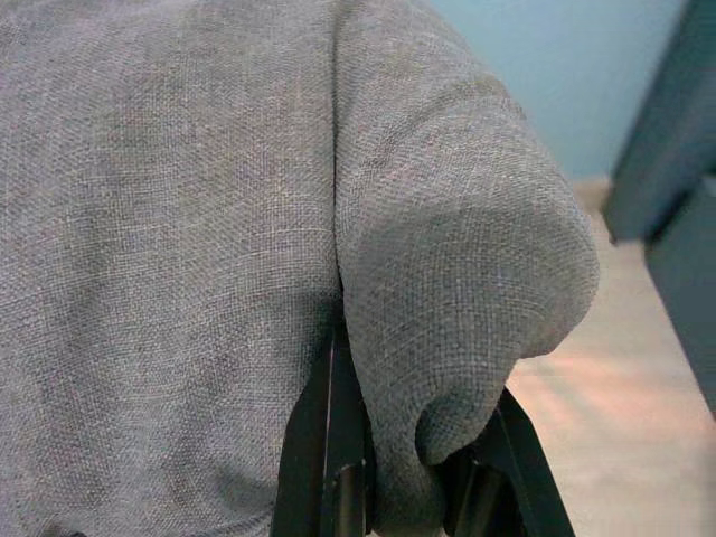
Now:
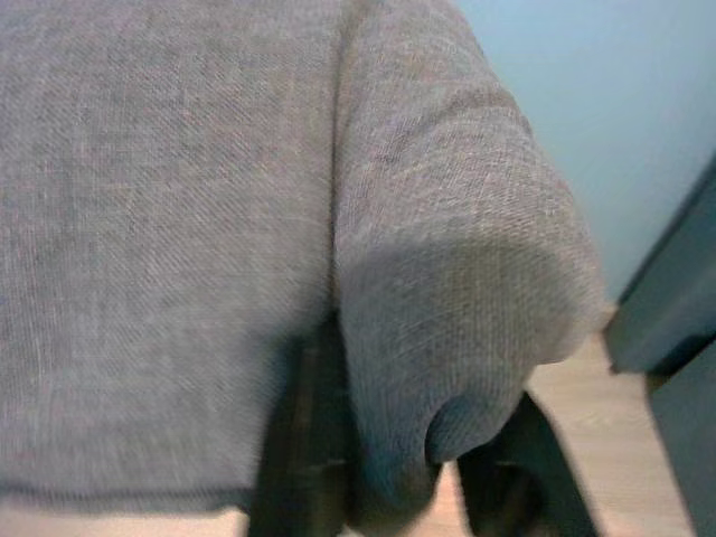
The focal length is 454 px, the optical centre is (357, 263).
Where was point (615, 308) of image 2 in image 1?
[612, 184]
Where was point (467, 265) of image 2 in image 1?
moved
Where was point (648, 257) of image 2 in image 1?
[634, 127]
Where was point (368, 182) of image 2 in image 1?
moved
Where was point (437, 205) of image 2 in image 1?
moved
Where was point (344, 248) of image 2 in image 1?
moved
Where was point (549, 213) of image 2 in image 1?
moved
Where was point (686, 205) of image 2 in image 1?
[662, 65]
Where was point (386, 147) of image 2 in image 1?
moved
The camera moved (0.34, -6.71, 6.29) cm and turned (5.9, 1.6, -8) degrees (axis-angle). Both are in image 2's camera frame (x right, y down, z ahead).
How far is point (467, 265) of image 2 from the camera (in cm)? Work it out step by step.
Same point in image 1: it moved, so can't triangulate
Depth ≈ 6.6 cm
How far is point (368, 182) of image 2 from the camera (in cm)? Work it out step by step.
Same point in image 1: it moved, so can't triangulate
Depth ≈ 9.0 cm
